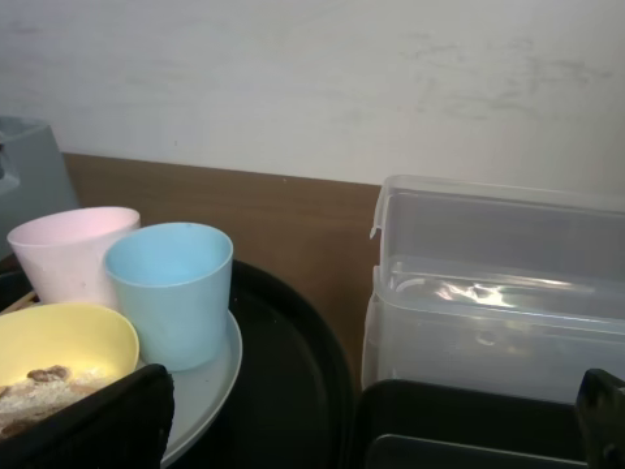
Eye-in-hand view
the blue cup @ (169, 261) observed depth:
0.296m
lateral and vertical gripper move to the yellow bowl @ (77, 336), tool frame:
0.192m to the left; 0.102m down
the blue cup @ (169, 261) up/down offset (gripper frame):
0.069m down
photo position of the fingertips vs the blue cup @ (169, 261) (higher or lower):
lower
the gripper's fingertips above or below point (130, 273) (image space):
below
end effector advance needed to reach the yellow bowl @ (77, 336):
0.146m
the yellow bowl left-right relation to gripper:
left
